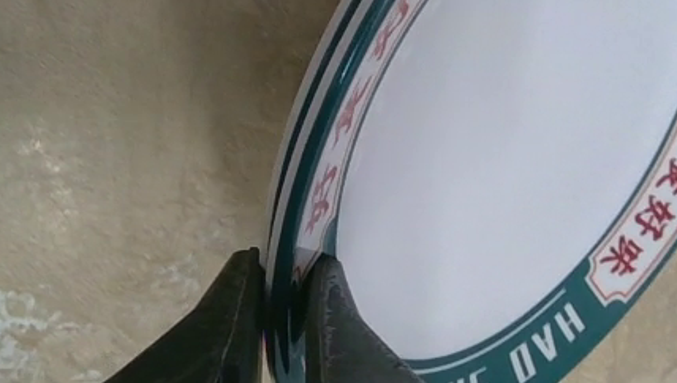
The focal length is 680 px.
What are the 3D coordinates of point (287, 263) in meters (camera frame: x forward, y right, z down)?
(0.128, -0.010, 0.013)

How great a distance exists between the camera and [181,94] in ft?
0.545

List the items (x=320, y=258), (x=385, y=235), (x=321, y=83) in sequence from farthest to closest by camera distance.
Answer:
(x=385, y=235)
(x=320, y=258)
(x=321, y=83)

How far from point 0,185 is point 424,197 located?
0.105 meters

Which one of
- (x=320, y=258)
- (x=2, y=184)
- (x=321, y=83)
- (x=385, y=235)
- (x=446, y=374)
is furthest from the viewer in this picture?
(x=446, y=374)

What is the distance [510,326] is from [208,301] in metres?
0.138

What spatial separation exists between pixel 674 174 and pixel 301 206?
15.8cm

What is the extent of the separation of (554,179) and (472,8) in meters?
0.071

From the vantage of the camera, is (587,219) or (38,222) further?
(587,219)

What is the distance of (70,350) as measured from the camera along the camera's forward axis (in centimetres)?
19.4

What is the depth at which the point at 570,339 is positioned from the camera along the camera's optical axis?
0.775 feet

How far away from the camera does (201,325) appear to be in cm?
10.2

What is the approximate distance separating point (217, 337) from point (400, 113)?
0.085 metres

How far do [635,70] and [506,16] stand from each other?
56 mm

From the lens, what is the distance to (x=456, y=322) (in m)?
0.210

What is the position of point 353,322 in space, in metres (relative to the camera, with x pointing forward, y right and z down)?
(0.104, 0.002, 0.019)

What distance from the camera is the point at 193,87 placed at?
16.7cm

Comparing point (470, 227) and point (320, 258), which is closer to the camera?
point (320, 258)

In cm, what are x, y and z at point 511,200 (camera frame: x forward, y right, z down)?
(20.1, 5.1, 0.2)

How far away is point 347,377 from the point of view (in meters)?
0.083

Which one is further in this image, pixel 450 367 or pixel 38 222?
pixel 450 367

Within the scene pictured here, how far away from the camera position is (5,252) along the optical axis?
0.554 feet

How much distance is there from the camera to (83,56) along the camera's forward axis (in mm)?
151
